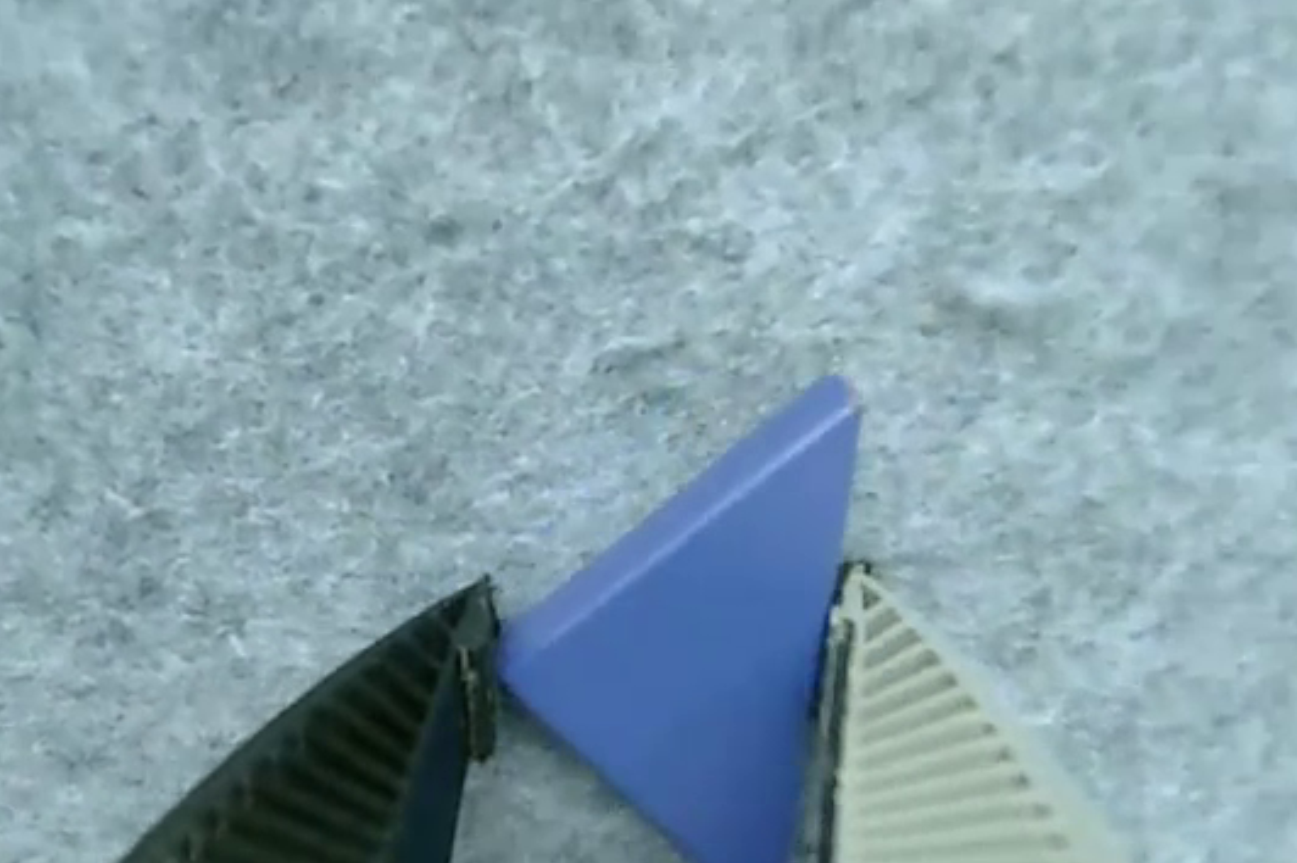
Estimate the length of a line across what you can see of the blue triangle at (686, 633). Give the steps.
True size ≈ 3.0 cm
Opposite edges: (533, 609), (822, 655)
Size in the image = √((822 − 533)² + (655 − 609)²) = 293 px
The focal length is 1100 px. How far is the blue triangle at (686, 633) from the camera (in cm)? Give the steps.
Depth = focal length × true size ÷ size in the image = 1100 × 3.0 ÷ 293 = 11.3 cm
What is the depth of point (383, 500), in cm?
11.1
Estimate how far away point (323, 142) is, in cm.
9.7
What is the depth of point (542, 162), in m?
0.097
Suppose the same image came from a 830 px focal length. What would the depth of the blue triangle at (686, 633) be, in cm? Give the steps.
Depth = focal length × true size ÷ size in the image = 830 × 3.0 ÷ 293 = 8.5 cm
